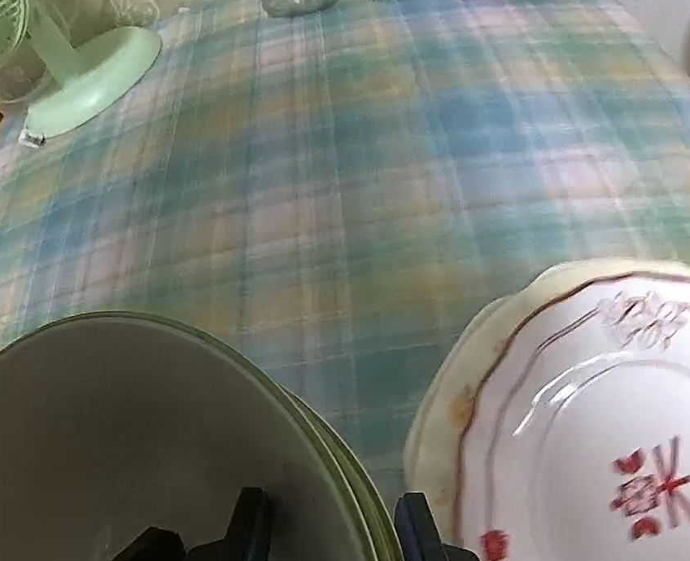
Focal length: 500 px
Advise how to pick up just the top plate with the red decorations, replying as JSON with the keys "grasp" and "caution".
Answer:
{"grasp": "Pinch the rim of the top plate and lift it slowly while keeping it level", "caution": "Avoid catching the plate beneath it or knocking the rims together"}
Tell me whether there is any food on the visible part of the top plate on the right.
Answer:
No, the visible part of that plate has no food on it.
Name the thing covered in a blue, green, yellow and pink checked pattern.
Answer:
It is a plaid cloth covering the table.
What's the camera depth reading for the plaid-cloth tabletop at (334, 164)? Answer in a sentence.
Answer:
The camera is 326 millimetres from the plaid-cloth tabletop at (334, 164).
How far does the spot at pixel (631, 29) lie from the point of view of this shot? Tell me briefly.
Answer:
362 millimetres, roughly.
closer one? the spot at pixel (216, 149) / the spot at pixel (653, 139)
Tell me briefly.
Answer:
the spot at pixel (653, 139)
